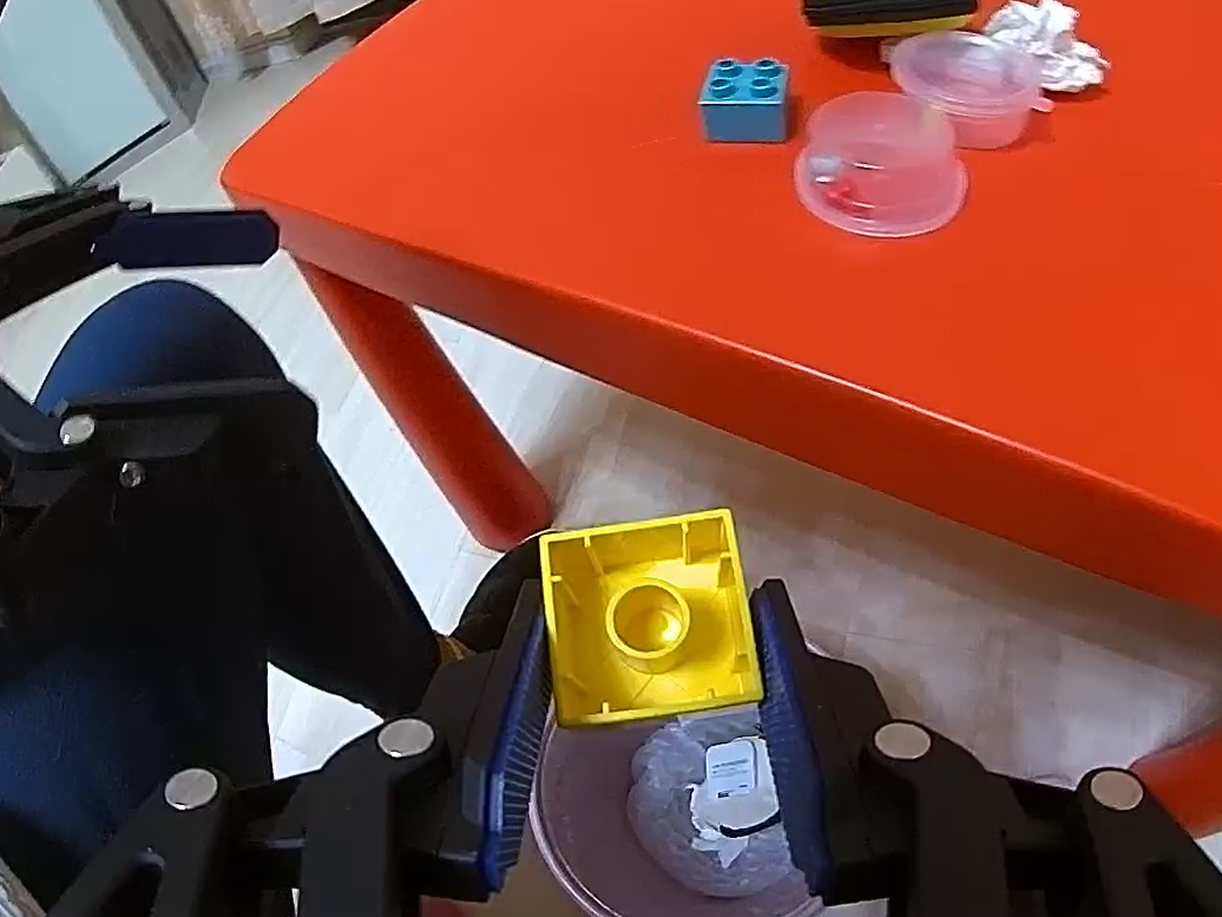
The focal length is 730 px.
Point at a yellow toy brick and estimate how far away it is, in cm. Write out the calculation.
Location: (649, 623)
Edge pixels: (633, 522), (661, 719)
Apparent size = √((661 - 633)² + (719 - 522)²) = 199 px
True size ≈ 3.1 cm
Depth = focal length · true size / apparent size = 730 · 3.1 / 199 = 11.4 cm
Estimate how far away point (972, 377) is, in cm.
18.7
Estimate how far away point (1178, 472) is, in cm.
15.7
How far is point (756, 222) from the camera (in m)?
0.237
